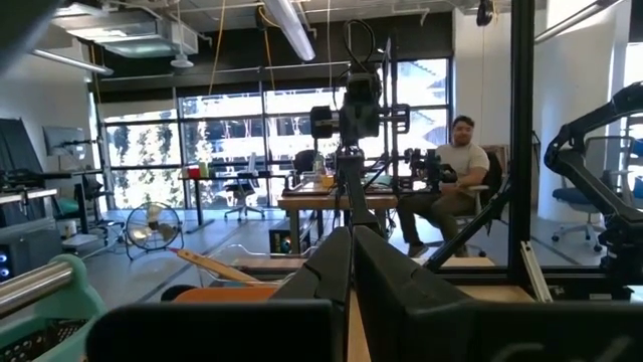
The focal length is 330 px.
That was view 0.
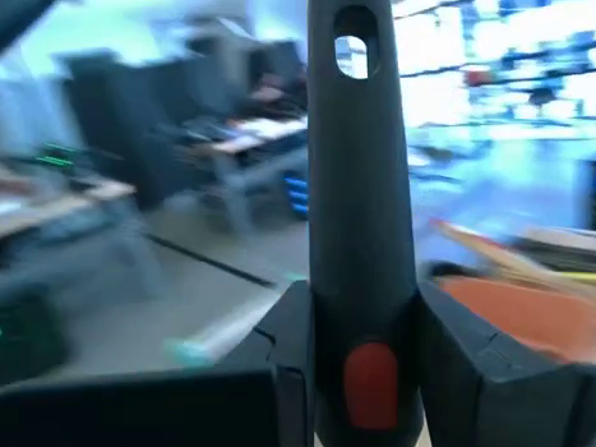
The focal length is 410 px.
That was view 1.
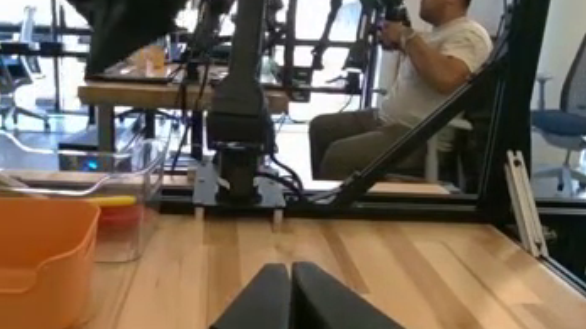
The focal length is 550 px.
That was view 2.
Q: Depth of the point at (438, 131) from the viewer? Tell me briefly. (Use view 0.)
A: Roughly 14.5 feet.
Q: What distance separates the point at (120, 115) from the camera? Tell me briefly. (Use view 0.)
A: Somewhere near 16.0 feet.
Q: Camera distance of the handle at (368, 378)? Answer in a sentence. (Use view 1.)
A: The camera is 0.3 feet from the handle at (368, 378).
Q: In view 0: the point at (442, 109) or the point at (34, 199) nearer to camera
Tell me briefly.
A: The point at (34, 199), it seems.
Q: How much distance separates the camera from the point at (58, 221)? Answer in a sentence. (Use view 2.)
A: It's about 1.7 feet away.
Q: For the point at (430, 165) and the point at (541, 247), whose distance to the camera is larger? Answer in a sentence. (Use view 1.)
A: The point at (430, 165) is the farther one.
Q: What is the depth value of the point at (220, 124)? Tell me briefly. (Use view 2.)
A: Estimated at 2.3 feet.
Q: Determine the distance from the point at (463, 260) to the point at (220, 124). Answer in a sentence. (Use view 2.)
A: The distance is about 1.1 feet.
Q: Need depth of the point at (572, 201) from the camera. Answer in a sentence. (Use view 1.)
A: The camera is 9.2 feet from the point at (572, 201).
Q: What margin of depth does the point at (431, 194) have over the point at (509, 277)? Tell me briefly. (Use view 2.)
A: 0.7 feet, approximately.
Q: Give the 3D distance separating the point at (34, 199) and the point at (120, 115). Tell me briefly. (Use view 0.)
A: 6.7 feet or so.
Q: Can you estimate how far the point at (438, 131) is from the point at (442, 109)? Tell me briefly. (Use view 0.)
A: Roughly 1.0 feet in a straight line.
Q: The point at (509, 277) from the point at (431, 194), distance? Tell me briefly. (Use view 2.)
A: 0.8 feet or so.
